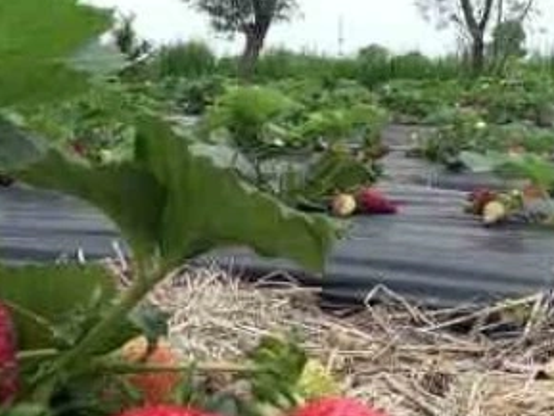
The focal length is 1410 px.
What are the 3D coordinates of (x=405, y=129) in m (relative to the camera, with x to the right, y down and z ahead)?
(0.72, -0.44, 7.88)

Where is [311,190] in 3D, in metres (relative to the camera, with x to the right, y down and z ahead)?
(0.03, -0.01, 1.07)

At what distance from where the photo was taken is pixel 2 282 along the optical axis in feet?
3.64

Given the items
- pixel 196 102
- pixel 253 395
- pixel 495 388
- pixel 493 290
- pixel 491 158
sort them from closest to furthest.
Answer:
1. pixel 253 395
2. pixel 495 388
3. pixel 493 290
4. pixel 491 158
5. pixel 196 102

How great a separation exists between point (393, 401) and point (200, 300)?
504 mm

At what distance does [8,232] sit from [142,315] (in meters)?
2.27

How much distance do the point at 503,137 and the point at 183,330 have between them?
314 cm

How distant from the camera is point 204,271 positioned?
9.08 feet

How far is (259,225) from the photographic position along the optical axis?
909 millimetres

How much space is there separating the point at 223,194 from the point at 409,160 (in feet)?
15.8

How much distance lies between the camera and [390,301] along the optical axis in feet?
8.95

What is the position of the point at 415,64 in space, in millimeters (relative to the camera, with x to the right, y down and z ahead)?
(1632, -1697, 16746)

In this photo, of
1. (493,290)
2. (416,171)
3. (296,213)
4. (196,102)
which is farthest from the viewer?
(196,102)

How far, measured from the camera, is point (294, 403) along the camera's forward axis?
1029 mm

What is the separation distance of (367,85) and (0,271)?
44.8 ft

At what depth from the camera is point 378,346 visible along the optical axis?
2472 millimetres

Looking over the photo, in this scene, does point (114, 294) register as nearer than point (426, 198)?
Yes

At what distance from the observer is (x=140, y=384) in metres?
1.12

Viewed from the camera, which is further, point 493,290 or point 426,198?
point 426,198

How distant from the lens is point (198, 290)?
2625 millimetres

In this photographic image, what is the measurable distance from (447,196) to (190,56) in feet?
42.2

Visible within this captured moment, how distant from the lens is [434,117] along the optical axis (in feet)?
20.8

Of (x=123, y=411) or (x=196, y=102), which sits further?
(x=196, y=102)
